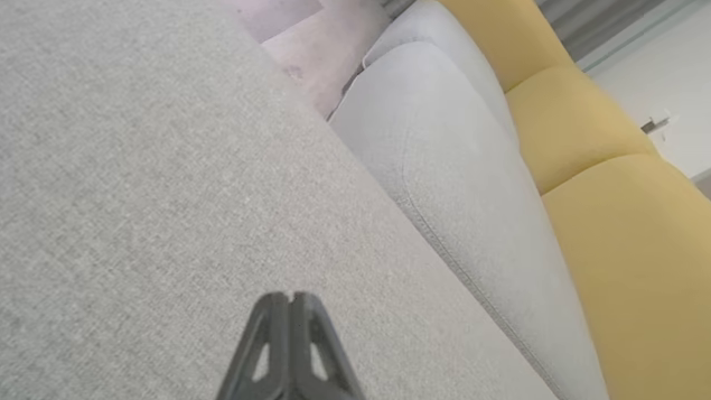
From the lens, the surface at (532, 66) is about 2729 millimeters away.
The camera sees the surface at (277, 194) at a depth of 279 millimeters.
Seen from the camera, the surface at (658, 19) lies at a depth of 3232 millimeters.
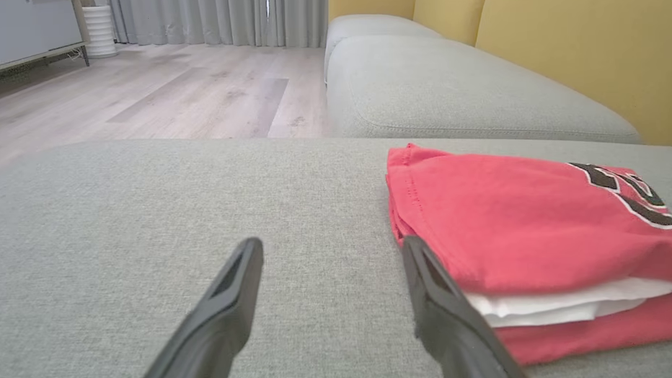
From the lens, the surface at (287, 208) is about 267 millimeters away.
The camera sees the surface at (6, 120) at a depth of 1519 millimeters.
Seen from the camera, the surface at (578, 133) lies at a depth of 614 millimeters.
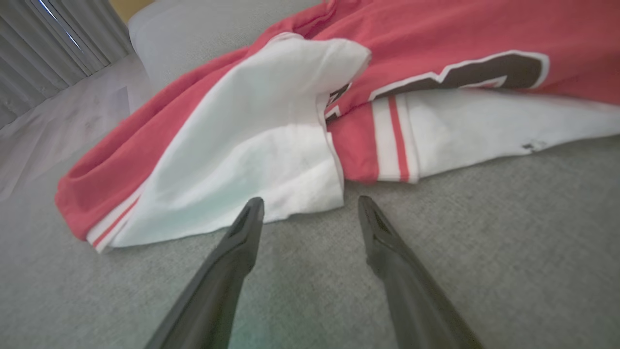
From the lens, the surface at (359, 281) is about 86 millimeters away.
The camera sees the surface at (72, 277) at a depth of 116 millimeters.
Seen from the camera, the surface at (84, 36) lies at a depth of 2348 millimeters.
